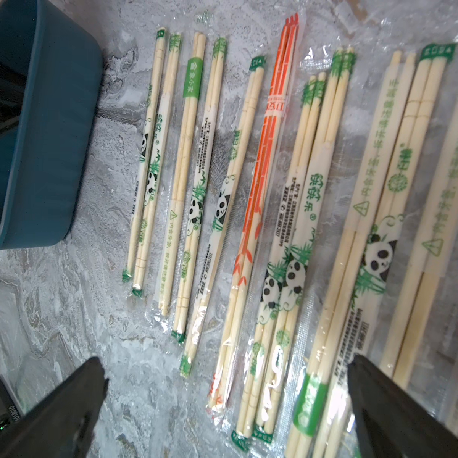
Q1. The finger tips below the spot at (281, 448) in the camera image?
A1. no

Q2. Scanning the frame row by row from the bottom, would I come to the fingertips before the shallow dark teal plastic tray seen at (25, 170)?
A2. yes

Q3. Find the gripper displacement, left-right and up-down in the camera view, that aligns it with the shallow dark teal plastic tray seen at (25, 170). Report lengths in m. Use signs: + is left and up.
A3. (0.185, 0.027)

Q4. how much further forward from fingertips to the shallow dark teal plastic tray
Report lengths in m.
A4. 0.162

